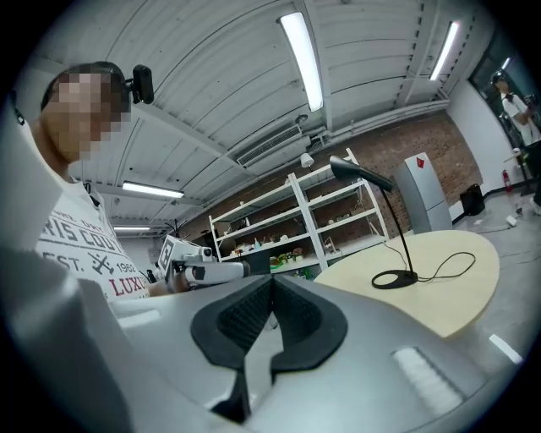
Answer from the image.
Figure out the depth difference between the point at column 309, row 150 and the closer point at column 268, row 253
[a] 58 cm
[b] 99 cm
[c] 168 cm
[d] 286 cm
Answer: a
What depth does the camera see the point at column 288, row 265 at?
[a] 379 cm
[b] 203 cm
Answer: b
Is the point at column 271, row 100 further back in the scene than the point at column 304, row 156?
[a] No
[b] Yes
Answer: a
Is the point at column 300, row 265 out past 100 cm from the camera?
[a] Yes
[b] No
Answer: a
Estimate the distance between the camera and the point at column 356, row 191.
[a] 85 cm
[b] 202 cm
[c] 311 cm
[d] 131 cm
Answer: b
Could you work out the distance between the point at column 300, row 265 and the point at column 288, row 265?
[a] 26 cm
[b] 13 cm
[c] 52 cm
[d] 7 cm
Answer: a
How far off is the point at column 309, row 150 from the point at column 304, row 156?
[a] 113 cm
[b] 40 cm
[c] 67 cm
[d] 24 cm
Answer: c
